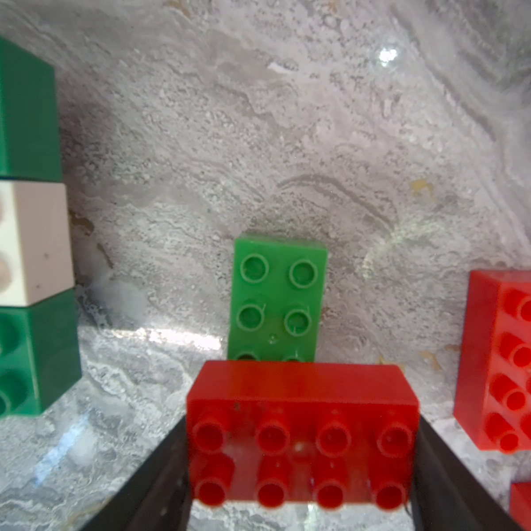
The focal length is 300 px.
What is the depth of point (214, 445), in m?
0.076
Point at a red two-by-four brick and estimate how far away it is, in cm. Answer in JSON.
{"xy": [302, 432], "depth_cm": 7.8}
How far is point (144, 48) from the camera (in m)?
0.106
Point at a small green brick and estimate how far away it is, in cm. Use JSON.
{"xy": [278, 268], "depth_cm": 10.0}
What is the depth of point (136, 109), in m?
0.109
